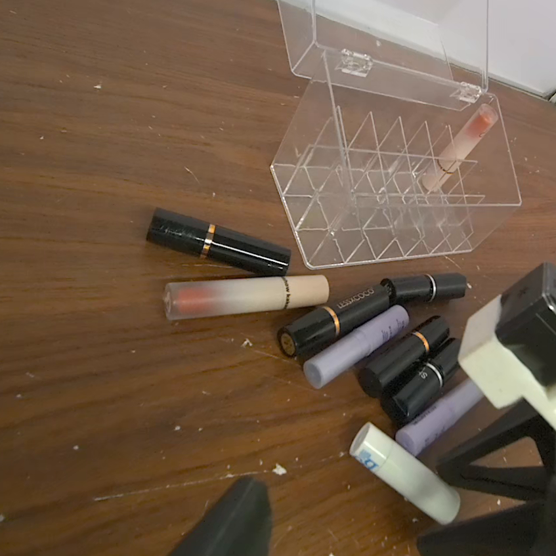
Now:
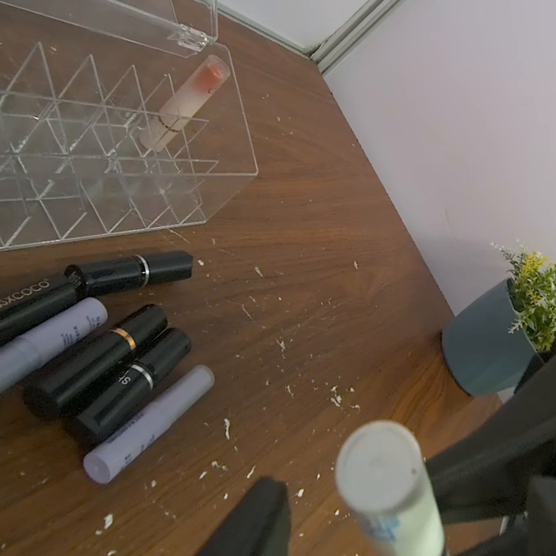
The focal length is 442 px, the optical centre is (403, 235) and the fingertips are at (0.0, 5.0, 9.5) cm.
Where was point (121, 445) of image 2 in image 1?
[421, 428]
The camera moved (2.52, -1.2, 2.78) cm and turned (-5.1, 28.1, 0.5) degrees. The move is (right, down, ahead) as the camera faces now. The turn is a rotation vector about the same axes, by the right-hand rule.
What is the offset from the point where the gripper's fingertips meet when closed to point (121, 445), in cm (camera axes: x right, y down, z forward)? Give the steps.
Match in image 1: (421, 428)
Lens distortion: small
With the camera's turn undone = (421, 428) rotated by (5.1, -28.1, -0.5) degrees = (195, 401)
Parallax in x = 195 - 121 = 74 px
Pixels from centre = 195 - 403 = -208 px
Depth = (focal length * move right - pixels from centre * move ahead) / parallax = (442 * 2.52 - (-208) * 2.78) / 74 = (1113.84 - (-578.24)) / 74 = 1692.08 / 74 = 22.9 cm
Right of the camera ~ -14.7 cm
Down from the camera ~ 10.1 cm
From the fingertips = (right, down, depth) - fingertips = (-14.7, 10.1, 22.9) - (0.0, 5.0, 9.5) = (-14.7, 5.1, 13.4) cm
Would the fingertips close on that exact spot? no
